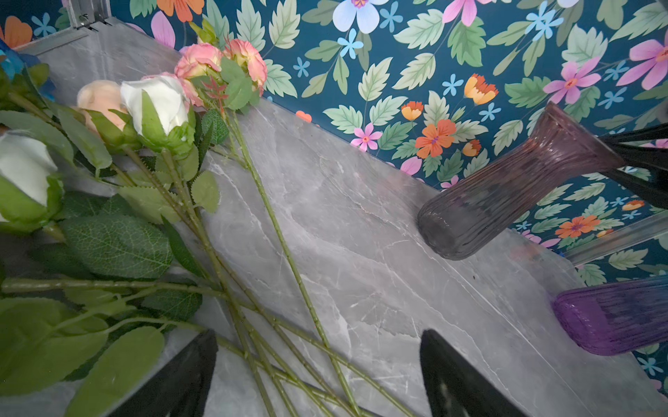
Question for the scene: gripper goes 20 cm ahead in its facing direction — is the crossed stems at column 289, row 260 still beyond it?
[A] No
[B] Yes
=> [A]
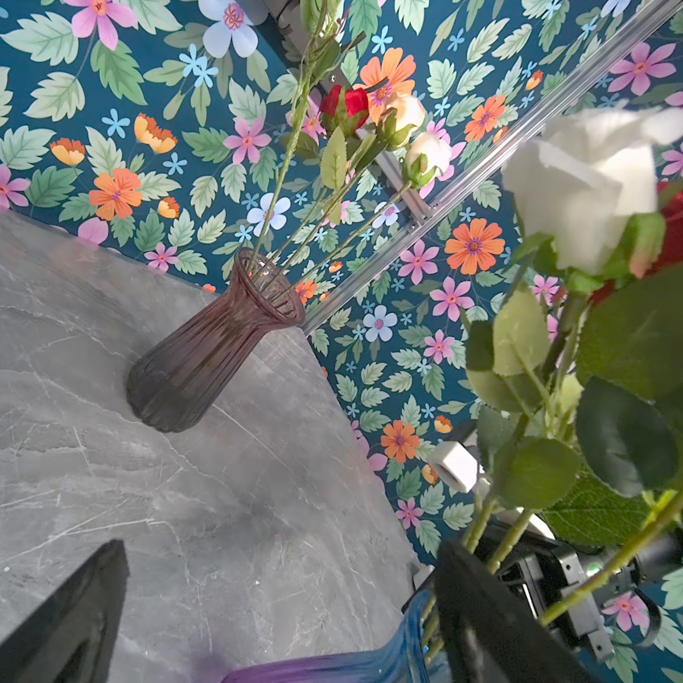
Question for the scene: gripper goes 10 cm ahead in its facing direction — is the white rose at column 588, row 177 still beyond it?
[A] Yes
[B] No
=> [B]
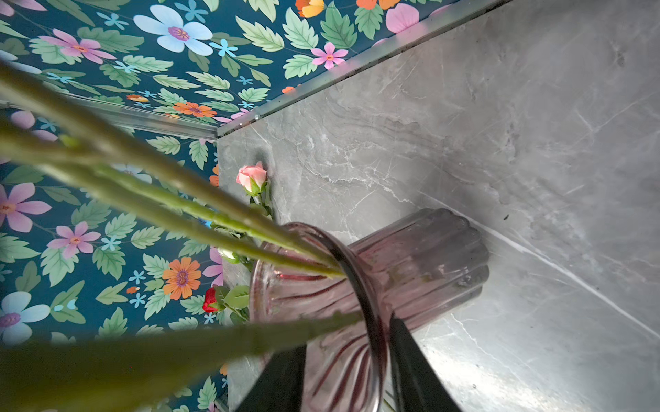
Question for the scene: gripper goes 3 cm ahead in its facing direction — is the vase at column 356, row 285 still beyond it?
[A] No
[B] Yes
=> [A]
